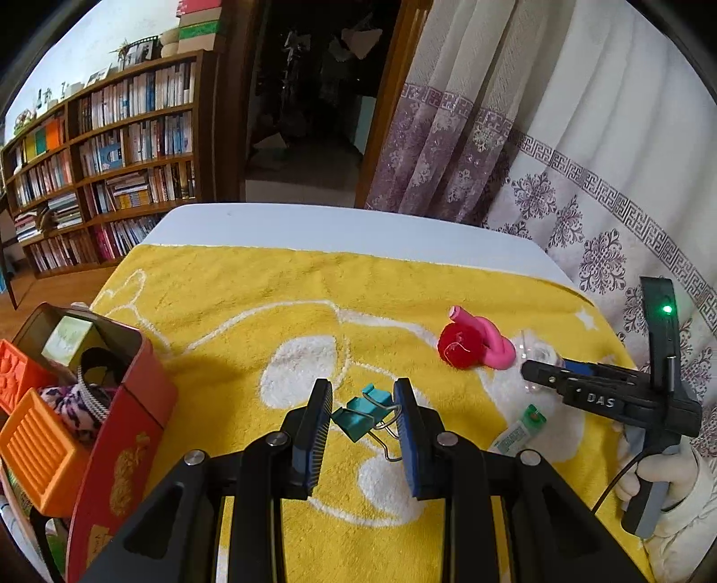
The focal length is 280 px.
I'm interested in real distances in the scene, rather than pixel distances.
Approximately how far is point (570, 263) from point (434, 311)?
0.429 meters

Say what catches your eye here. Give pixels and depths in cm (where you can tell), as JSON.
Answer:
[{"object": "orange ribbed block", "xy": [41, 449]}, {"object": "towel", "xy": [269, 287], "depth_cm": 26.9}, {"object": "purple patterned cloth", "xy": [76, 404]}, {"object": "dark band", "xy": [97, 368]}]

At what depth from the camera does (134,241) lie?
1133 millimetres

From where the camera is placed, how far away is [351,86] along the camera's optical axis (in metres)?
2.781

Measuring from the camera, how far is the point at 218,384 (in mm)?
183

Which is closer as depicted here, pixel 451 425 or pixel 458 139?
pixel 451 425

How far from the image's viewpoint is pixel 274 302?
0.837 feet

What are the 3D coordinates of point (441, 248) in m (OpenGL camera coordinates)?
(0.123, 0.105, -0.411)

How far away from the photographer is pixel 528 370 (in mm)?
210

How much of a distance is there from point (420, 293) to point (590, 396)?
21.3 cm

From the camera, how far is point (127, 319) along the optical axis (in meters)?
0.198

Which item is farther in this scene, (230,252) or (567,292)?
(567,292)

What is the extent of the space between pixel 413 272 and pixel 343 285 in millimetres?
99

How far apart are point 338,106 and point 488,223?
362.5 centimetres

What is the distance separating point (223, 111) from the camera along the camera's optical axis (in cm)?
95.3

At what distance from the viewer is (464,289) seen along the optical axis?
334 millimetres

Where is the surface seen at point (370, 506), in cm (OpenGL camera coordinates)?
(0.5, -12.0, -14.3)

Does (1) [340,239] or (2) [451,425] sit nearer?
(2) [451,425]
